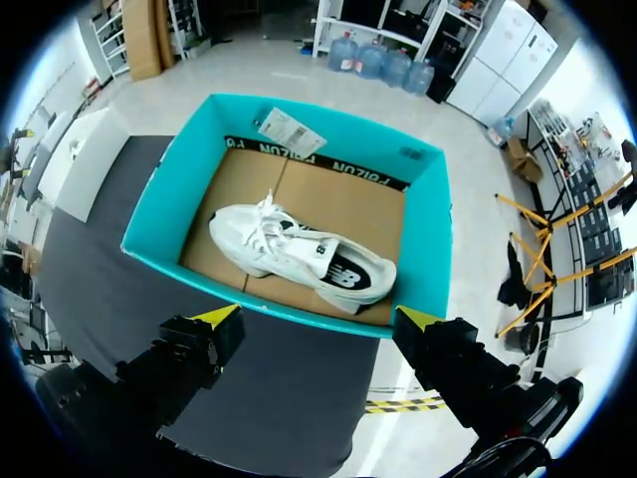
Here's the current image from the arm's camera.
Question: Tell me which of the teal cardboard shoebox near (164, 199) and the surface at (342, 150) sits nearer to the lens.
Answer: the teal cardboard shoebox near (164, 199)

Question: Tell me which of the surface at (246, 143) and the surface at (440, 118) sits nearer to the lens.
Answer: the surface at (246, 143)

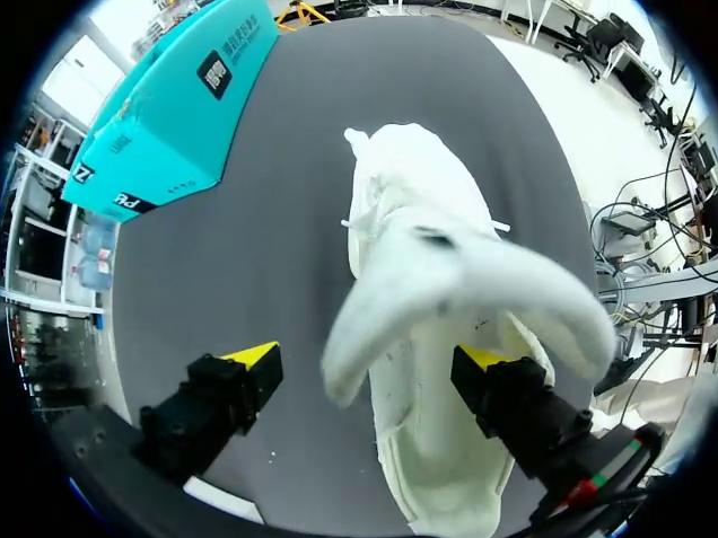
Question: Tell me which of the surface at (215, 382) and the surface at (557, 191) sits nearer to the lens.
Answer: the surface at (215, 382)

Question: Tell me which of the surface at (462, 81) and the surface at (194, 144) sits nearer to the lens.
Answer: the surface at (194, 144)

